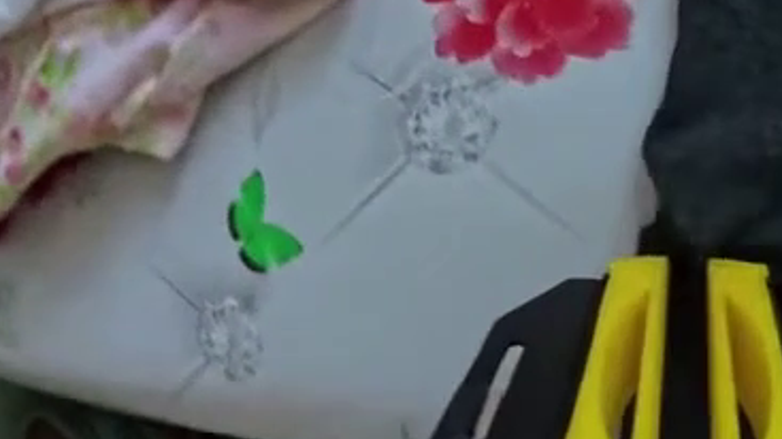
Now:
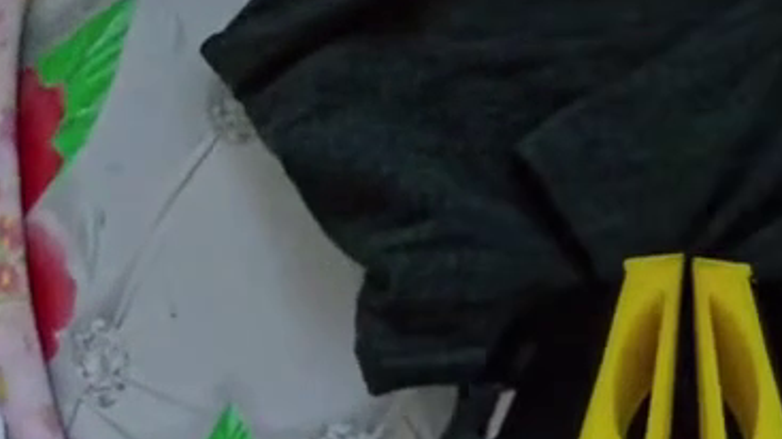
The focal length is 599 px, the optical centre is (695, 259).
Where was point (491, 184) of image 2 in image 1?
out of view
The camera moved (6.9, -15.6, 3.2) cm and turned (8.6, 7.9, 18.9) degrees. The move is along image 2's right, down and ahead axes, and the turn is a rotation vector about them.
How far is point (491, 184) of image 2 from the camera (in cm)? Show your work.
In image 1: out of view, so can't triangulate
Depth by eye: about 16.7 cm
